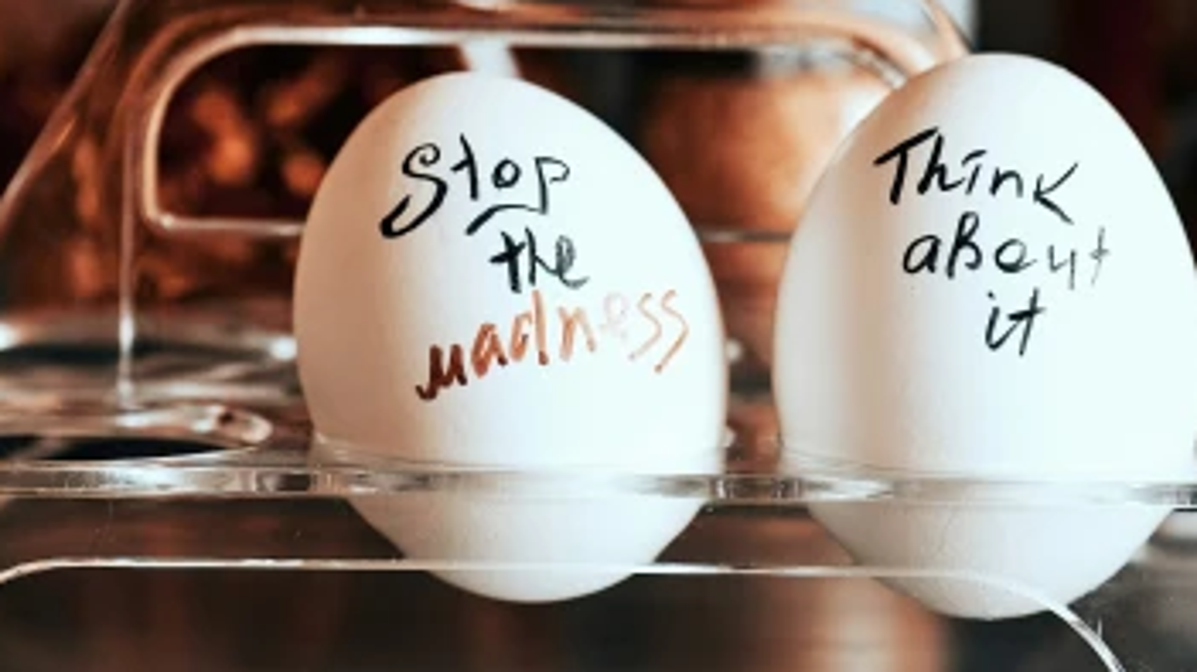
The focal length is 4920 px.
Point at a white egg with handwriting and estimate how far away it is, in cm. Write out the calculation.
Position in the image: (994, 342)
Endpoints: (987, 56), (1000, 615)
Size in pixels = sqrt((1000 - 987)**2 + (615 - 56)**2) = 559 px
Real size ~ 5.7 cm
Distance = focal length * real size / size in pixels = 4920 * 5.7 / 559 = 50.2 cm
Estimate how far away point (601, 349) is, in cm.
50.3
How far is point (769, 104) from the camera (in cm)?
62.7
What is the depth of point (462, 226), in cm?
50.3
